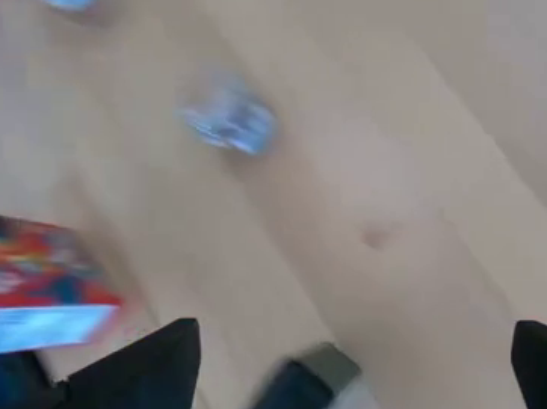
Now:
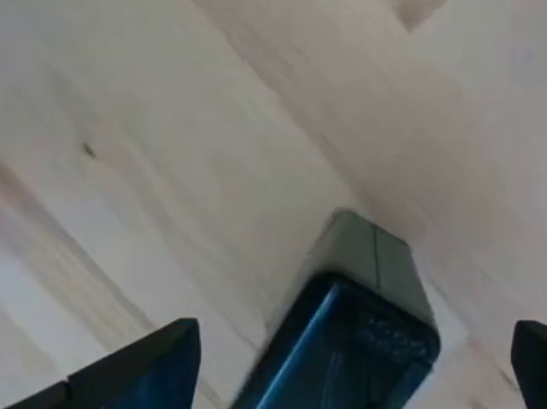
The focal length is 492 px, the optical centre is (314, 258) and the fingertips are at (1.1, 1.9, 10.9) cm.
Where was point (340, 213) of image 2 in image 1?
[322, 343]
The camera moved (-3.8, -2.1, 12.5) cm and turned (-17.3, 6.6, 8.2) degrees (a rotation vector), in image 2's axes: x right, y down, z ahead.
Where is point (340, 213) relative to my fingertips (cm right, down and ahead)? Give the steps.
Same point in image 1: (322, 343)
Lens distortion: small
Without the rotation = (322, 343) rotated by (17.3, -6.6, -8.2) degrees = (266, 196)
Parallax in x = 266 - 340 = -74 px
Pixels from centre = 266 - 314 = -48 px
Depth = (focal length * move right - pixels from centre * move ahead) / parallax = (492 * (-3.8) - (-48) * 12.5) / (-74) = (-1869.6 - (-600)) / (-74) = -1269.6 / (-74) = 17.2 cm
Right of the camera = (x - centre x) * depth / focal length = (340 - 314) * 17.2 / 492 = 0.9 cm
Down from the camera = (y - centre y) * depth / focal length = (213 - 258) * 17.2 / 492 = -1.6 cm
From the fingertips = (right, down, depth) - fingertips = (0.9, -1.6, 17.2) - (1.1, 1.9, 10.9) = (-0.2, -3.5, 6.3) cm
Would closing now pinch that exact spot? no
